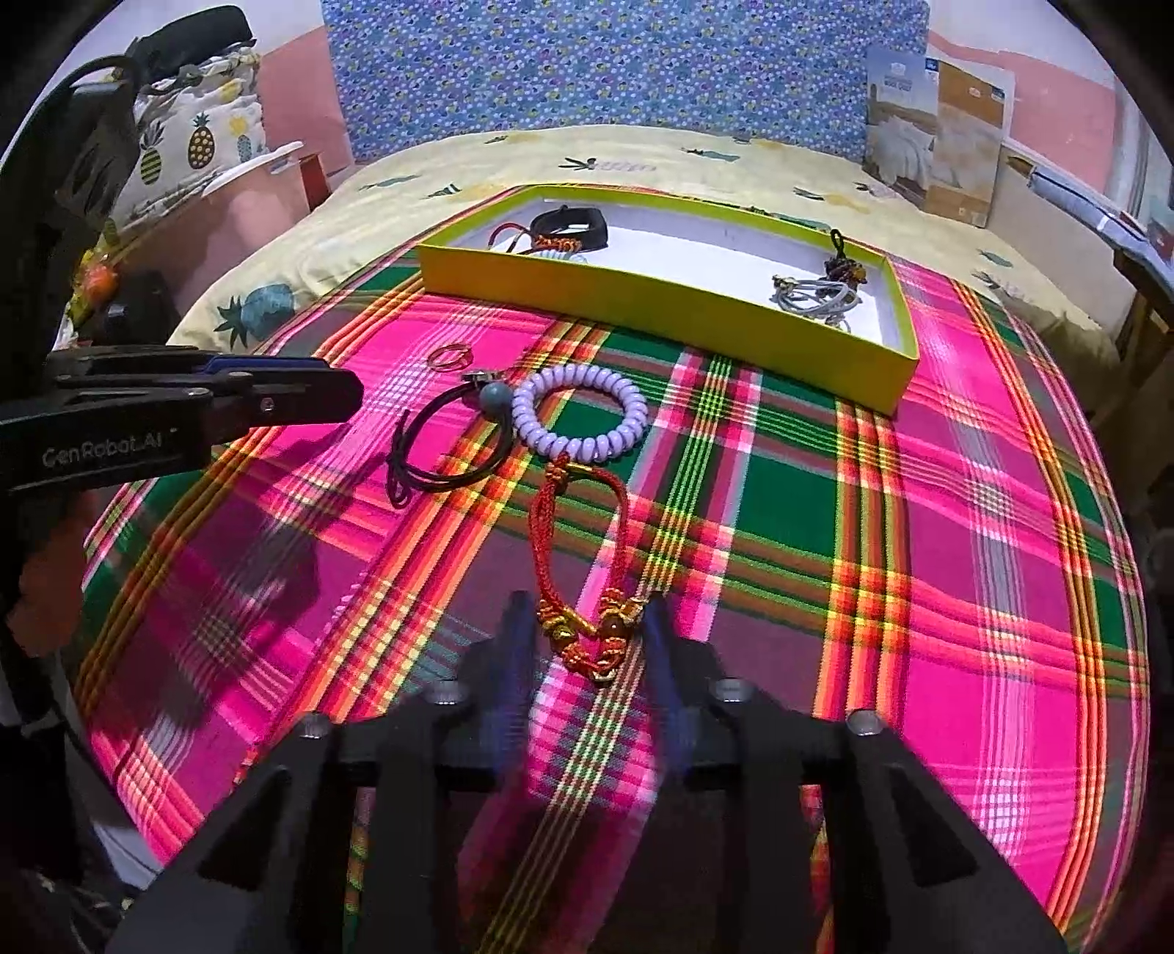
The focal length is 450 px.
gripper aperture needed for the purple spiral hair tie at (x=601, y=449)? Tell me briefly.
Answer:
Around 5.1 centimetres across.
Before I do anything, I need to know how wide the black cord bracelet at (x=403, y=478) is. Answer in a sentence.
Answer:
I'd say 5.5 centimetres.
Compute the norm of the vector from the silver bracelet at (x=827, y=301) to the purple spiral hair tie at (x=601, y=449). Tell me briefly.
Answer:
Roughly 15.3 centimetres.
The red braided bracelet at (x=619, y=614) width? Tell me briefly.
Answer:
2.7 centimetres
